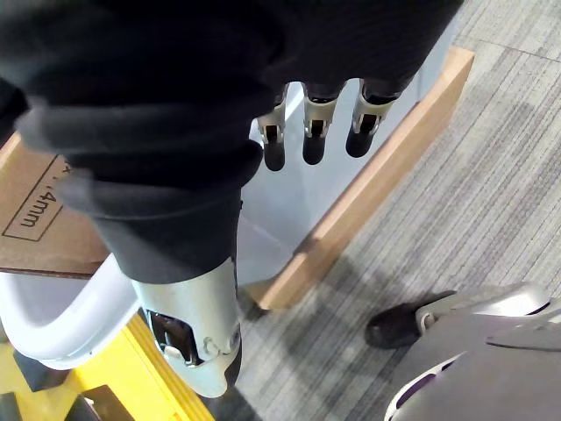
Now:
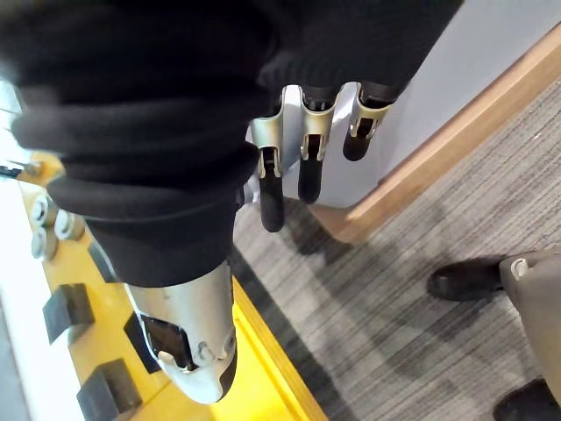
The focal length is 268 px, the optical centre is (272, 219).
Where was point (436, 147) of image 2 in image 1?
[335, 218]
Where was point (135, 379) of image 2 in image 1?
out of view
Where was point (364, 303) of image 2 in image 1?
[313, 364]
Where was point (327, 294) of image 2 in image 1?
[278, 360]
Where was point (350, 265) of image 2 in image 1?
[294, 326]
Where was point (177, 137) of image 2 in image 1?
on the gripper
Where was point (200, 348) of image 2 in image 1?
on the gripper
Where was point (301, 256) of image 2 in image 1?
[249, 322]
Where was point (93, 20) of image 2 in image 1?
on the gripper
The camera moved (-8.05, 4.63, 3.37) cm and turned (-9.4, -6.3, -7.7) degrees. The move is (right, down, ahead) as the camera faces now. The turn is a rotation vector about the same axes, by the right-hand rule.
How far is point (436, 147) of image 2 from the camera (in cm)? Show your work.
Match in image 1: (335, 218)
Lens distortion: small
Corrected for the turn = (335, 218) rotated by (9.4, 6.3, 7.7) degrees = (371, 184)
Disparity in x = 371 - 436 = -65 px
Pixels from centre = 371 - 272 = 99 px
Depth = (focal length * move right - pixels from centre * move ahead) / disparity = (268 * (-8.05) - 99 * 3.37) / (-65) = (-2157.4 - 333.63) / (-65) = -2491.03 / (-65) = 38.3 cm
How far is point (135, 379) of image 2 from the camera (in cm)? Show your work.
Match in image 1: out of view, so can't triangulate
Depth by eye ~ 53.2 cm
